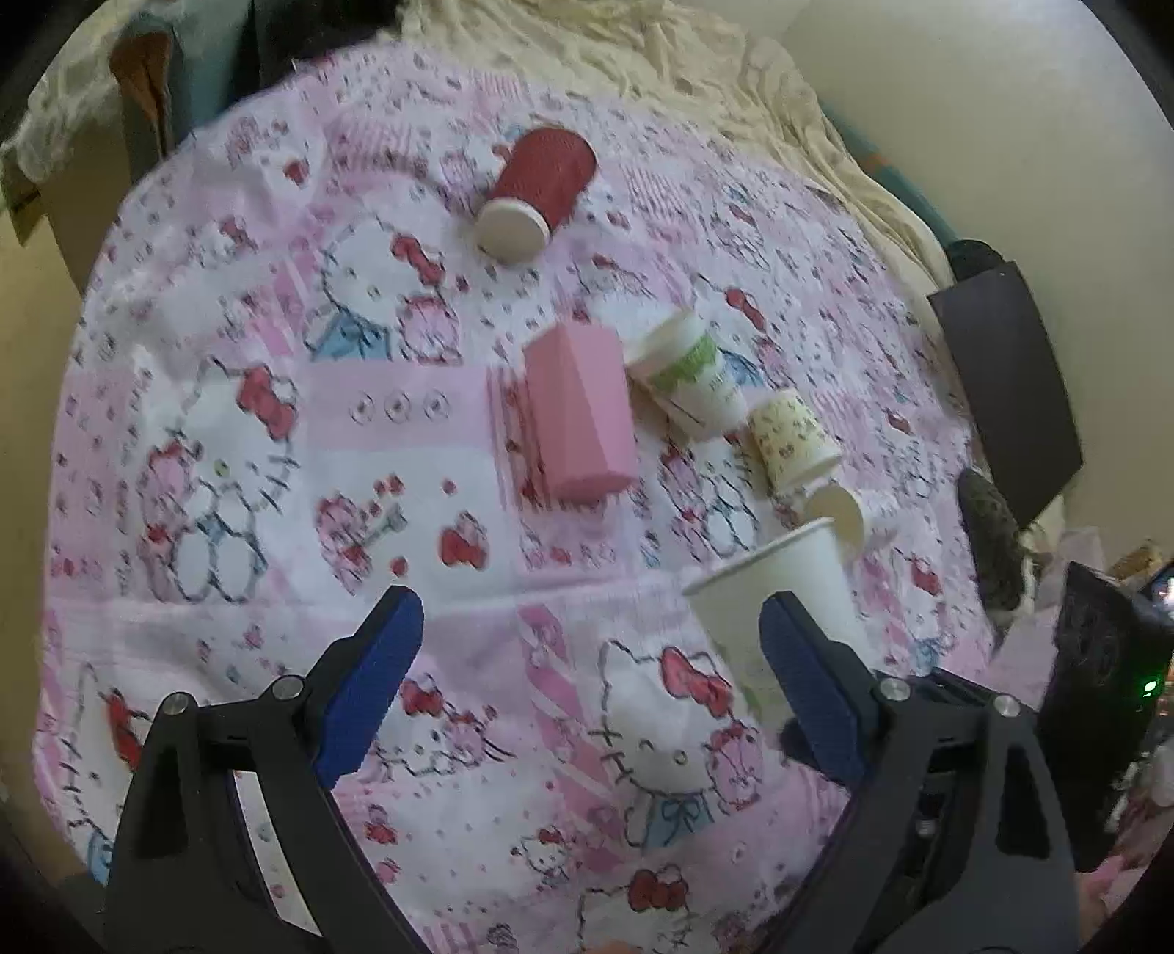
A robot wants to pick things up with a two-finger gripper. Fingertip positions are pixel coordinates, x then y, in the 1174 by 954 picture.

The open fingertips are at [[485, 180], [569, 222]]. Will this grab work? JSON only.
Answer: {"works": true}

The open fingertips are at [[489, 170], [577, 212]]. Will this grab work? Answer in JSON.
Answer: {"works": true}

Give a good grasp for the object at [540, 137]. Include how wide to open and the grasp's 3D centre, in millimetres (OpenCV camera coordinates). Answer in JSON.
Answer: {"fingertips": [[499, 161], [590, 194]], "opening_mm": 87, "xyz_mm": [-39, -258, 336]}

